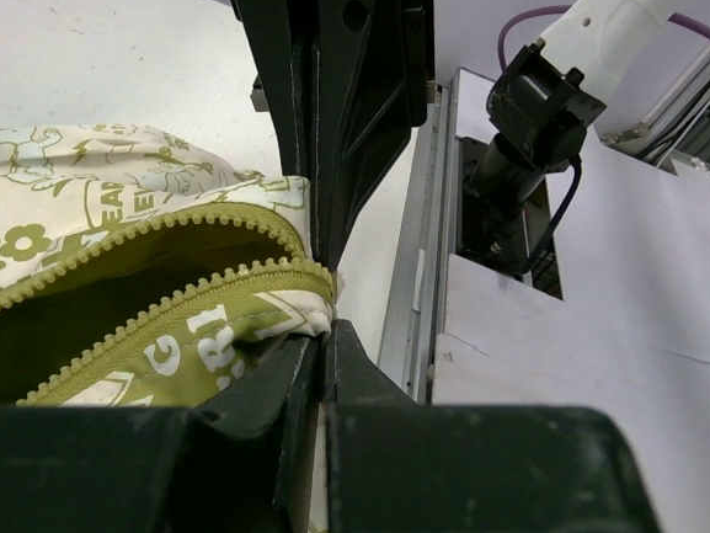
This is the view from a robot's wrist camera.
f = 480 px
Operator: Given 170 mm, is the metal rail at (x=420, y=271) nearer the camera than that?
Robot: Nope
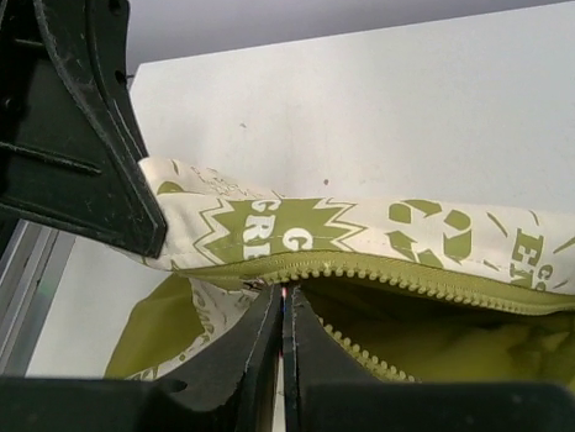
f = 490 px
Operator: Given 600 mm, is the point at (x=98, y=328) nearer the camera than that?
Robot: Yep
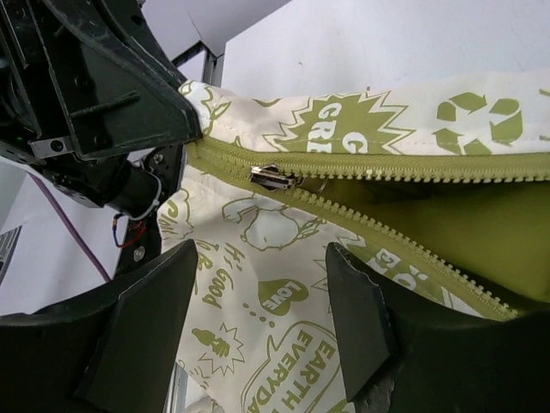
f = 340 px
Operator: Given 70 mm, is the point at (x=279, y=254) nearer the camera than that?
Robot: Nope
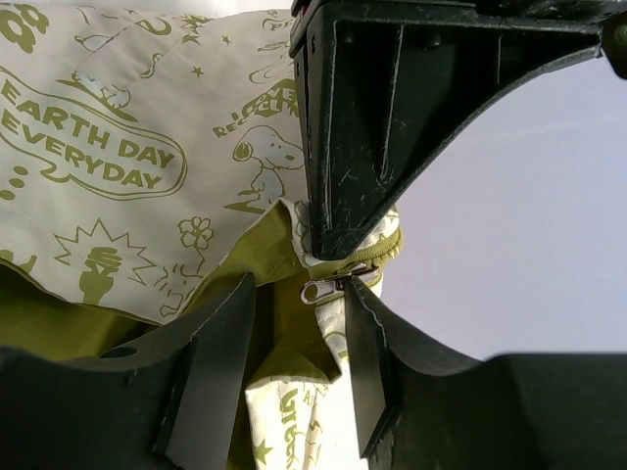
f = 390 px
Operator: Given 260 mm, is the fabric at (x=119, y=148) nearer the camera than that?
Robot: Yep
